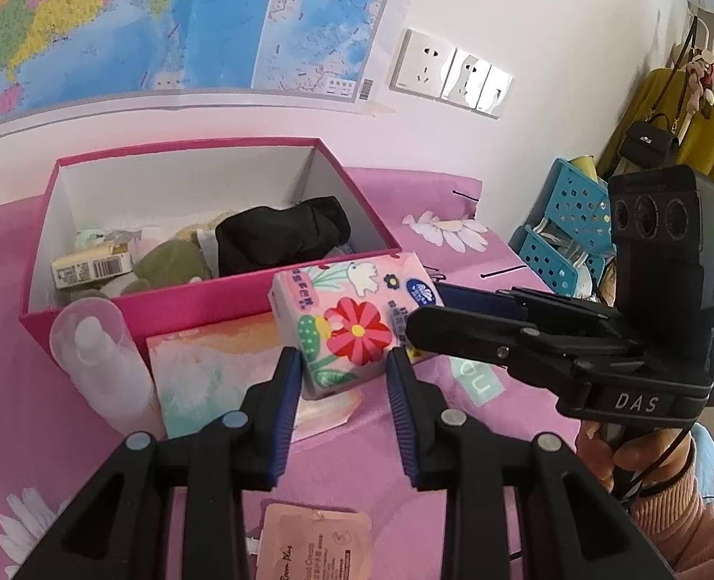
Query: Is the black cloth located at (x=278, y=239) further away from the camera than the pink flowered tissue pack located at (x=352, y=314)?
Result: yes
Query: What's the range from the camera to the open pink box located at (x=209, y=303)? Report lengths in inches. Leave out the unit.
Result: 7.4
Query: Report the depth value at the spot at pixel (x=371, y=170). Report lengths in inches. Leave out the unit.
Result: 16.9
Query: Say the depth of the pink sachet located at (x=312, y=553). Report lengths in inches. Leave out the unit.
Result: 6.0
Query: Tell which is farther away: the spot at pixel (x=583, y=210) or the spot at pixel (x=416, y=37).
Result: spot at pixel (x=583, y=210)
